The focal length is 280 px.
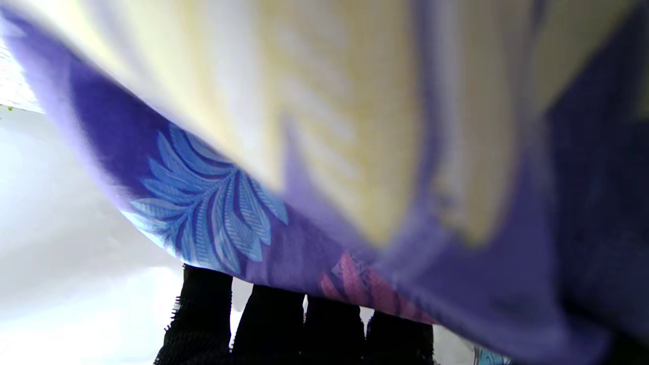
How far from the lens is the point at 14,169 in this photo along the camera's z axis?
0.45m

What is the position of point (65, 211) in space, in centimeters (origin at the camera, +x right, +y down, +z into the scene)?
(-44.1, 4.6, 47.8)

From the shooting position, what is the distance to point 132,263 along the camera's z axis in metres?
0.52

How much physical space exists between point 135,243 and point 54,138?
226mm

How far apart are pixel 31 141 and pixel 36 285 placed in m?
0.24

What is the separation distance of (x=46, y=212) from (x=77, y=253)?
8.5 centimetres

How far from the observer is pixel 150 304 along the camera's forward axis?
1.763ft

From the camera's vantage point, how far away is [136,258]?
1.700 feet

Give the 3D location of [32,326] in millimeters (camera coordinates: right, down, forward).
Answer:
(-469, 233, 445)

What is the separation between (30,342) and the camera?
1.456ft

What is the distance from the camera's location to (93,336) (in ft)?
1.61

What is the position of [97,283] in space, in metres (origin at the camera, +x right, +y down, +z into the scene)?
(-0.393, 0.174, 0.488)

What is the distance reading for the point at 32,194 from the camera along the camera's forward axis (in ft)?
1.50

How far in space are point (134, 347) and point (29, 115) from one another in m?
0.46

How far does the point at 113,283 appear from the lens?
50.0 cm

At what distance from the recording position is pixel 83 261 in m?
0.48

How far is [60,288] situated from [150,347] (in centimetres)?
20.0

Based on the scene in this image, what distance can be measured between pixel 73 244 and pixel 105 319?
0.15 metres
